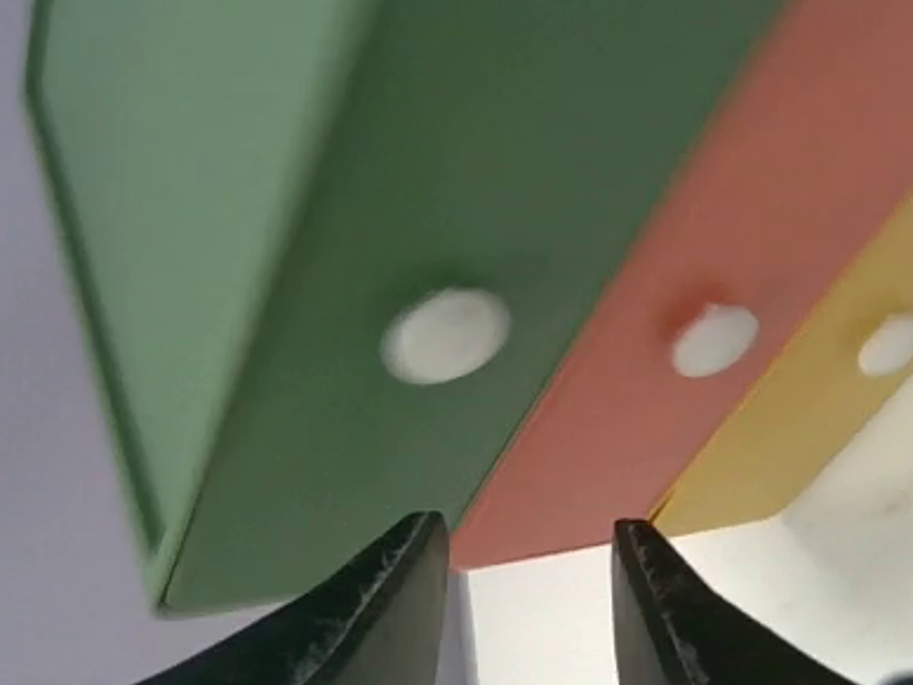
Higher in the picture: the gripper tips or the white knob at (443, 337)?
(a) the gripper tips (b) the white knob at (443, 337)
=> b
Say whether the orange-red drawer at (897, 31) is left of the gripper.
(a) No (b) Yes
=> a
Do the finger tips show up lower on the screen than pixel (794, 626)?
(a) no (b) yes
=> a
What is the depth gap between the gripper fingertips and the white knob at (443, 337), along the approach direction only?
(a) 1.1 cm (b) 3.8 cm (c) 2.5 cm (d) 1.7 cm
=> b
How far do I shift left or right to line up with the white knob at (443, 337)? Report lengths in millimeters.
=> left by 16 mm
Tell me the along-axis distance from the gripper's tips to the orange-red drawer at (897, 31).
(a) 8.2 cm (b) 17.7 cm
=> a
